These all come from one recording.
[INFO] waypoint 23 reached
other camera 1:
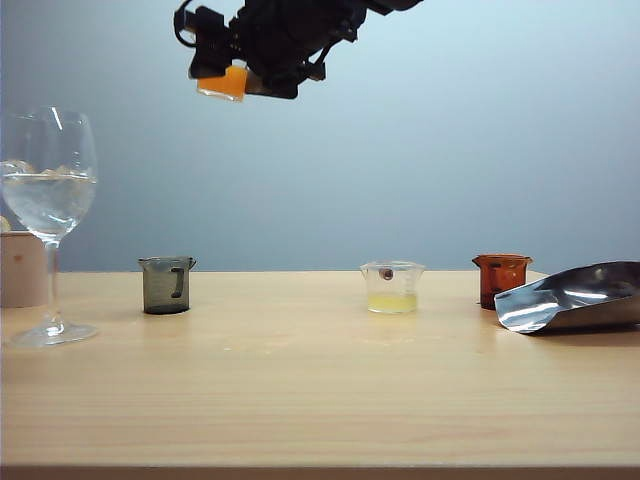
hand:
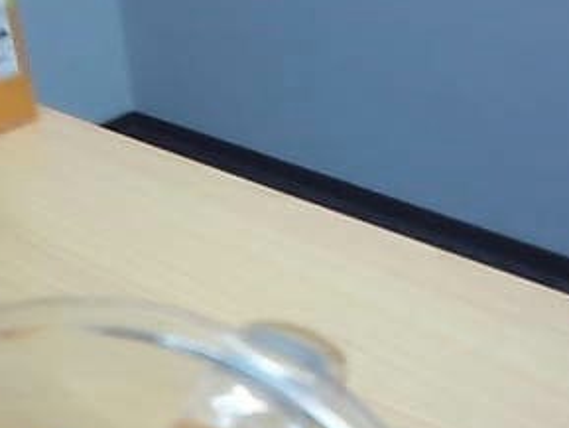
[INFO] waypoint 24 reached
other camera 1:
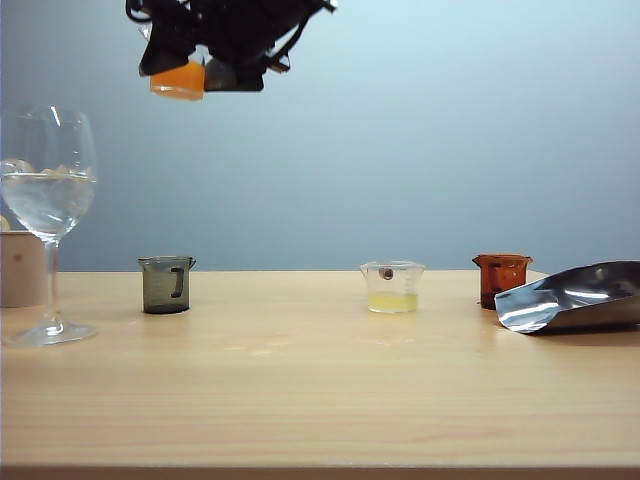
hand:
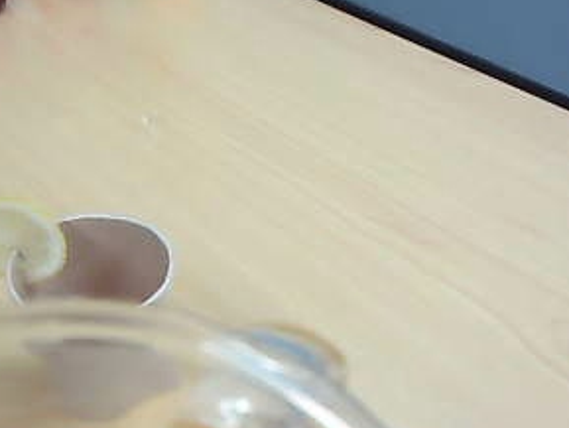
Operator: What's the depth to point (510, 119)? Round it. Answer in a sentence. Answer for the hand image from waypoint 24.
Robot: Point (510, 119) has a depth from the camera of 0.7 m.
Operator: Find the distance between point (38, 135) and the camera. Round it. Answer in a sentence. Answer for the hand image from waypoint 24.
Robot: Looking through the camera, point (38, 135) is about 0.7 m away.
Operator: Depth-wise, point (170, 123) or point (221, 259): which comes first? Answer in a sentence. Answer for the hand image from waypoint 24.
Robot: When point (170, 123) and point (221, 259) are compared by distance to the camera, the closer is point (221, 259).
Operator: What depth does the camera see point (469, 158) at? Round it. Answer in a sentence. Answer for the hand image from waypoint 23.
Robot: By my estimate, point (469, 158) is 2.0 m from the camera.
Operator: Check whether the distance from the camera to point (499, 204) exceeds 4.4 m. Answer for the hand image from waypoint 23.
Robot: no
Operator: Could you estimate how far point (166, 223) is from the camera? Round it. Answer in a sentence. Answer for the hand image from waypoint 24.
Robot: Point (166, 223) appears at a camera distance of 0.6 m.
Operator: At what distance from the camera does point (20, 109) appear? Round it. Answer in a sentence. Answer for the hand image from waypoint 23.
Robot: The depth at point (20, 109) is 0.9 m.
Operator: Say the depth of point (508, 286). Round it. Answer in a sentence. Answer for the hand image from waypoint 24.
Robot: Point (508, 286) appears at a camera distance of 0.5 m.
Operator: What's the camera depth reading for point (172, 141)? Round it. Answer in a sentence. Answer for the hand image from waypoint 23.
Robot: The z-distance from the camera to point (172, 141) is 2.7 m.
